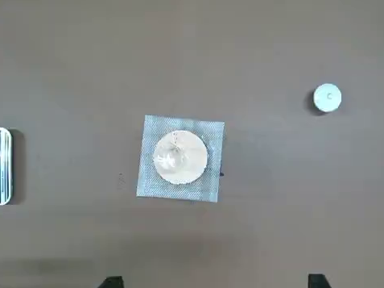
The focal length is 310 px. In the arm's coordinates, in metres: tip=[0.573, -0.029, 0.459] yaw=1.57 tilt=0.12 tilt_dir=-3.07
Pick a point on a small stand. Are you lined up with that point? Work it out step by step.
Small stand: at (181, 156)
Spot straight below the gripper: (235, 196)
Error right in the picture ≈ -0.079 m
Error up in the picture ≈ 0.074 m
Picture right, in the arm's axes = (cos(yaw), sin(yaw)) = (cos(1.57), sin(1.57)) = (0.001, 1.000)
Picture up, in the arm's axes = (-sin(yaw), cos(yaw)) = (-1.000, 0.001)
Move = error right × picture right + error up × picture up = -0.079 × (0.001, 1.000) + 0.074 × (-1.000, 0.001) = (-0.074, -0.079) m
Goal = tip + move = (0.573, -0.029) + (-0.074, -0.079) = (0.499, -0.108) m
Distance to move = √((-0.074)² + (-0.079)²) = 0.108 m
Lined up (within 0.02 m)? 0.108 ≥ 0.02, so no
